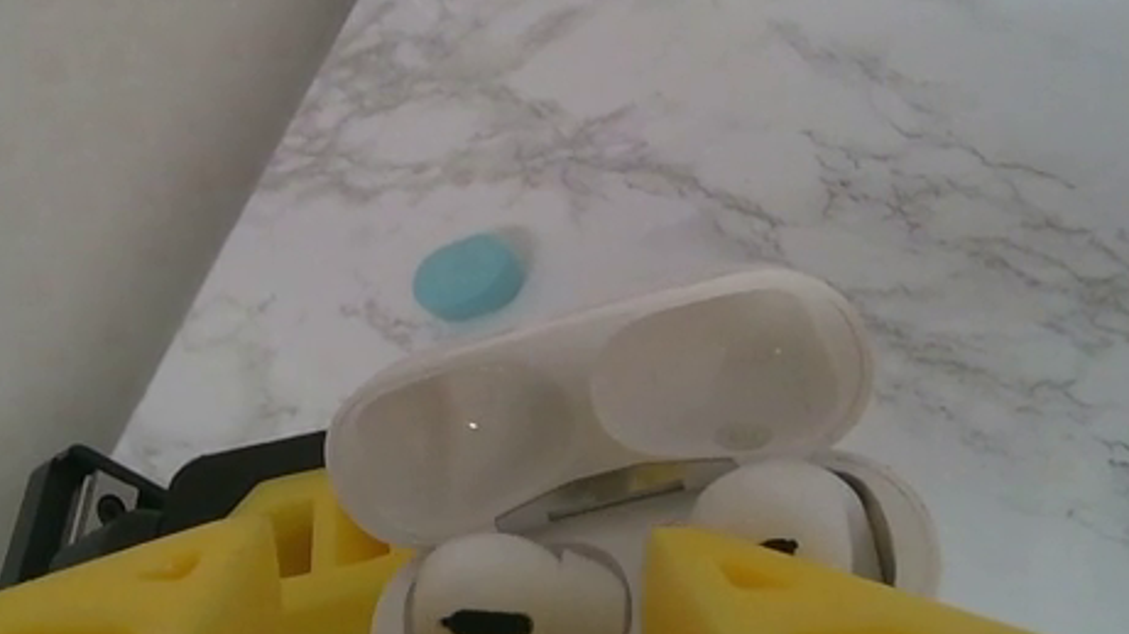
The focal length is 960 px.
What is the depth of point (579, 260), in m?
0.522
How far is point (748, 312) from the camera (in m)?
0.099
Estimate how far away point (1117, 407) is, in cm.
35.1
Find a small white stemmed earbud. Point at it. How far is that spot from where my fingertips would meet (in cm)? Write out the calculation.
Where the fingertips would meet: pixel (469, 554), depth ≈ 9.4 cm
Small white stemmed earbud: pixel (513, 613), depth ≈ 9.7 cm
Ahead = object depth - fingertip depth = 9.7 - 9.4 = 0.3 cm
Right of the fingertips ≈ 0.4 cm
Down from the fingertips ≈ 0.7 cm
Total distance = sqrt(ahead^2 + right^2 + down^2) = sqrt(0.3^2 + 0.4^2 + 0.7^2) = 0.9 cm
